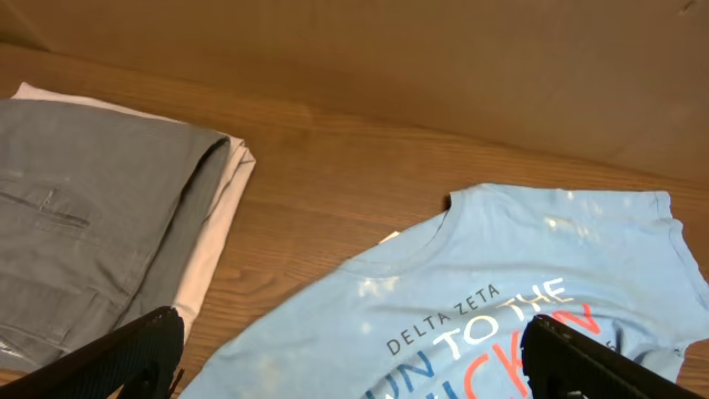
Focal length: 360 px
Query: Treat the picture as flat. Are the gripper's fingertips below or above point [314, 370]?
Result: Above.
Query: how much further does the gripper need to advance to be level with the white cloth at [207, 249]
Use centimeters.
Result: 26.1
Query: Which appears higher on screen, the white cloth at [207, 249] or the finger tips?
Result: The white cloth at [207, 249].
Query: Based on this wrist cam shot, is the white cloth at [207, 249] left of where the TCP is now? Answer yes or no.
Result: Yes.
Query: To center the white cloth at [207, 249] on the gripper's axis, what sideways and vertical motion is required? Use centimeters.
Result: left by 16.4 / down by 15.1
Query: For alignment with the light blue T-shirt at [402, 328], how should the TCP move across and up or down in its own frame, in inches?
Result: right by 2.0 / down by 9.0
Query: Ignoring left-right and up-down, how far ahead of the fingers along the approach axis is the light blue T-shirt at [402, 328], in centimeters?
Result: 22.2
